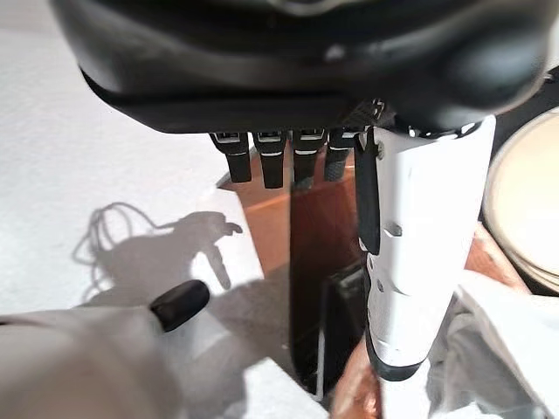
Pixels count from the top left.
From the lens, the spot at pixel (268, 384) is about 21.2 inches away.
The spot at pixel (99, 149) appears at a camera distance of 21.0 inches.
When the spot at pixel (49, 279) and the spot at pixel (152, 165) are compared by distance to the camera, the closer is the spot at pixel (49, 279).
The actual distance between the spot at pixel (161, 294) and the spot at pixel (102, 247) is close to 5.2 inches.
In camera coordinates, the spot at pixel (102, 247) has a depth of 19.5 inches.
The spot at pixel (161, 294) appears at a camera distance of 20.1 inches.
The spot at pixel (137, 304) sits 19.5 inches from the camera.
